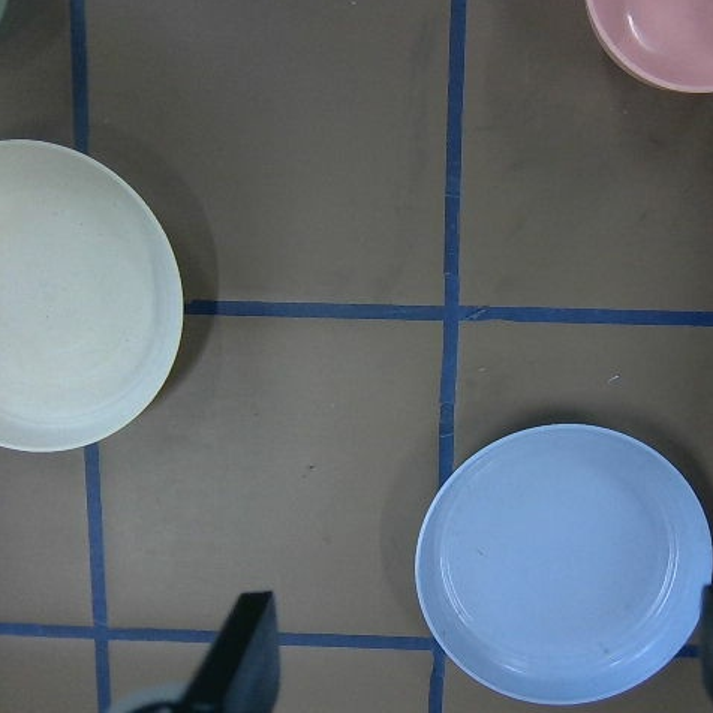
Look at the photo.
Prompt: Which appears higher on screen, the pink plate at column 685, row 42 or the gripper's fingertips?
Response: the pink plate at column 685, row 42

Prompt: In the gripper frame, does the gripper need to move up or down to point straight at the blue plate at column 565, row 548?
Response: down

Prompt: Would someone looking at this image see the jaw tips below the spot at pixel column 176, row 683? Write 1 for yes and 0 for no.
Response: 0

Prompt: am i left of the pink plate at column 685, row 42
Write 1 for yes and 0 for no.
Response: 1

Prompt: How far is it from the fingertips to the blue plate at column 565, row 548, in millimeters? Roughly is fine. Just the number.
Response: 346

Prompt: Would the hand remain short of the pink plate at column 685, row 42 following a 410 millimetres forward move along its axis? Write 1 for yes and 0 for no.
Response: 0

